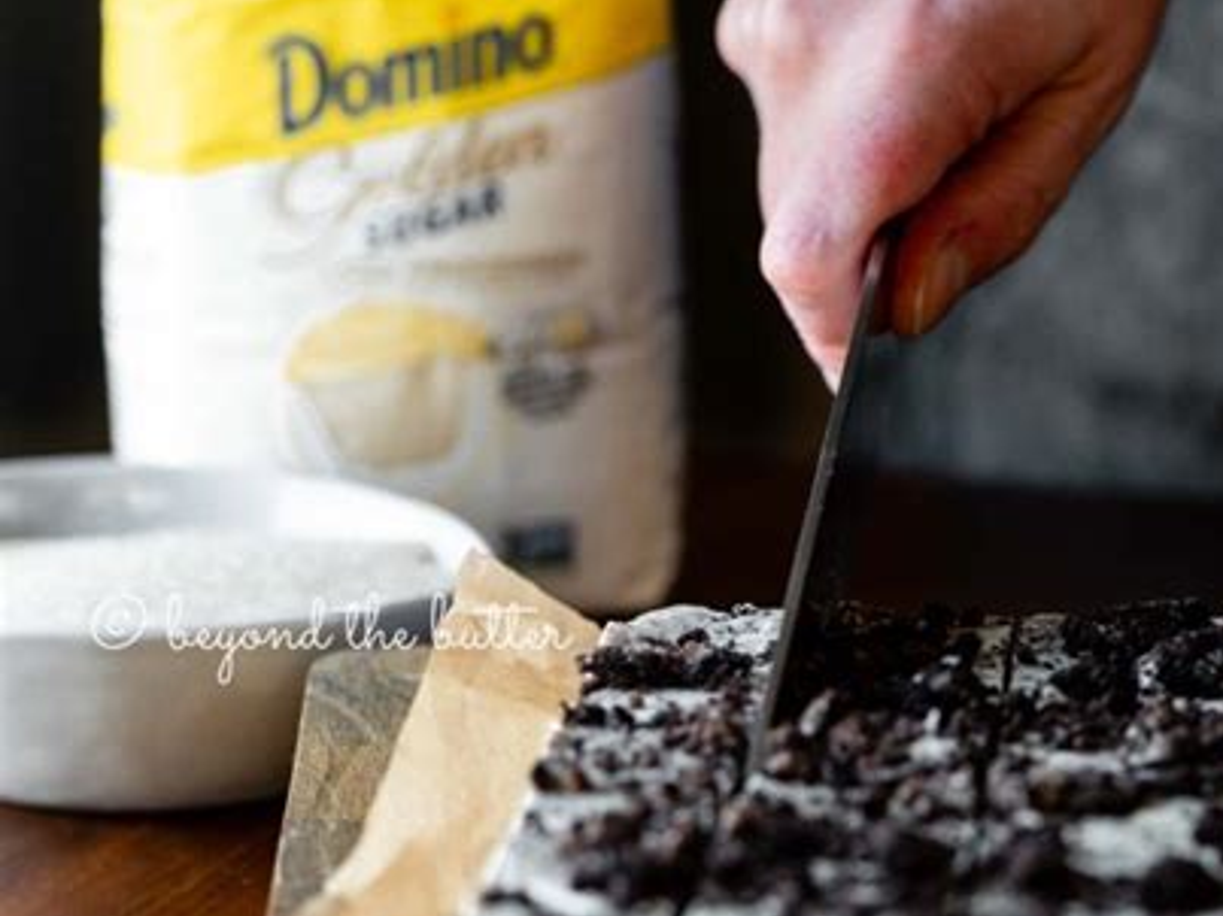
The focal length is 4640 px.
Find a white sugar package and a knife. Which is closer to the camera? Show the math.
White sugar package: pixel (402, 180), depth: about 112.2 cm
Knife: pixel (830, 498), depth: about 89.7 cm
Depths: 89.7 < 112.2
Closer: knife
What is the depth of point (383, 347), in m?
1.122
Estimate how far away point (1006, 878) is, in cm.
79.2
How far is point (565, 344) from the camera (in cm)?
113.7
